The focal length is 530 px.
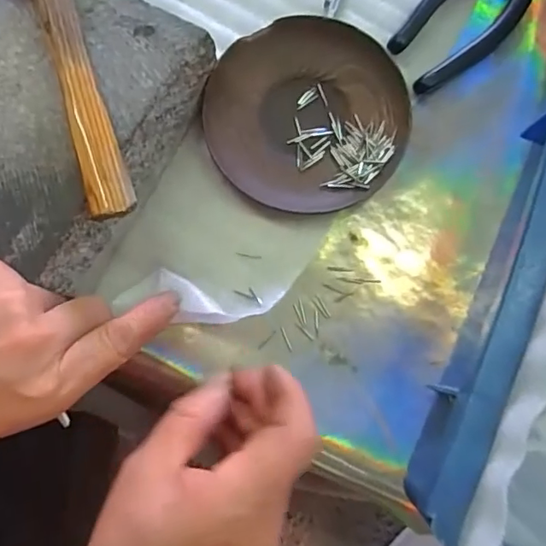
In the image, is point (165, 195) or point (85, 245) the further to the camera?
point (165, 195)

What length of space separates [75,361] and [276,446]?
0.091m

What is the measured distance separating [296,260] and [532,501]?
0.529ft

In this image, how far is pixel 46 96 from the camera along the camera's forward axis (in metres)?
0.250

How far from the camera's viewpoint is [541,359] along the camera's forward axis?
0.681 ft

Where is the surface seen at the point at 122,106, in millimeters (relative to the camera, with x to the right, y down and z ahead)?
(-74, -82, 252)

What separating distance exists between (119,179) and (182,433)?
118mm

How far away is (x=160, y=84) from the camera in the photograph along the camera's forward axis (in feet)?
0.831

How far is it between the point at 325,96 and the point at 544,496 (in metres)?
0.234

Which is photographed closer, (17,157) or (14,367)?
(14,367)

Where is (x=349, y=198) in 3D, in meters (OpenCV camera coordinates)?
(0.042, -0.042, 0.292)

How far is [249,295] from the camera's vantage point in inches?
11.57

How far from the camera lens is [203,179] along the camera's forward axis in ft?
1.017

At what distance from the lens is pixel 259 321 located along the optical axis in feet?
0.975

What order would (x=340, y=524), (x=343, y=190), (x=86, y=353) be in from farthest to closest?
(x=340, y=524) → (x=343, y=190) → (x=86, y=353)

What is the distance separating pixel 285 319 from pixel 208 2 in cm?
20.2

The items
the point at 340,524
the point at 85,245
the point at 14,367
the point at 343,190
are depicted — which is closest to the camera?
the point at 14,367

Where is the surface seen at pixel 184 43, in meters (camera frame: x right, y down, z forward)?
(-0.045, -0.117, 0.256)

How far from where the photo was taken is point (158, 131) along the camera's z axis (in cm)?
27.5

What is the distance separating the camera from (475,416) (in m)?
0.218

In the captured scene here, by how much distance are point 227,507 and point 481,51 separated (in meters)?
0.284

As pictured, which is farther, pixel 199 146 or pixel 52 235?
pixel 199 146

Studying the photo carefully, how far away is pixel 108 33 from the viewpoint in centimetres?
25.8
